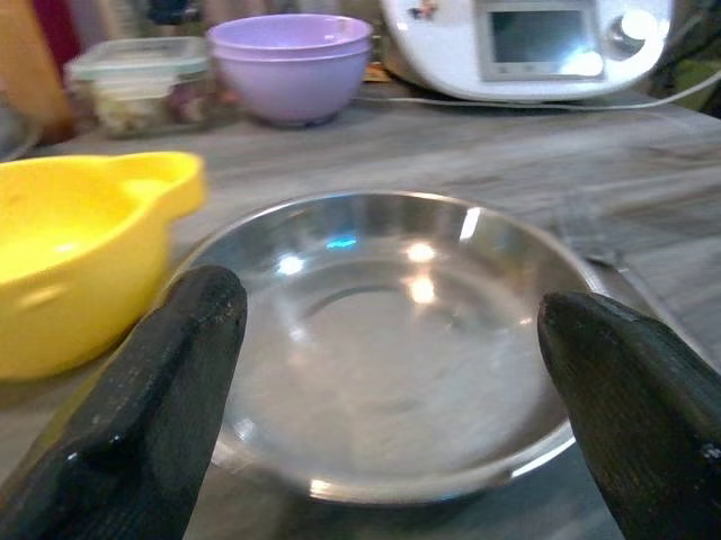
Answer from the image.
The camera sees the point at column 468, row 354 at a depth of 0.179 meters.
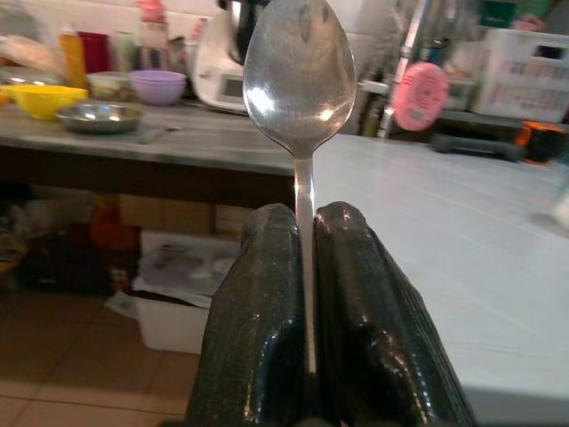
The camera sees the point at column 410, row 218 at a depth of 0.433 meters.
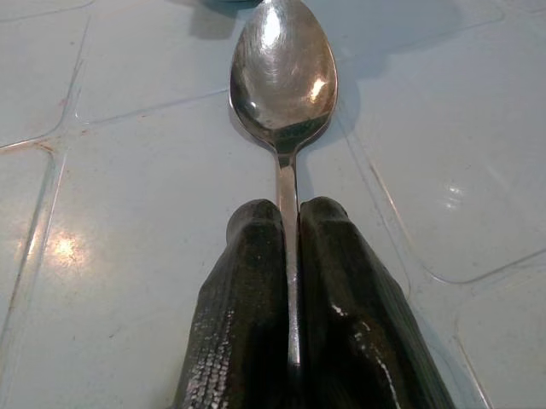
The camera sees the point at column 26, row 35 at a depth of 0.188 meters.
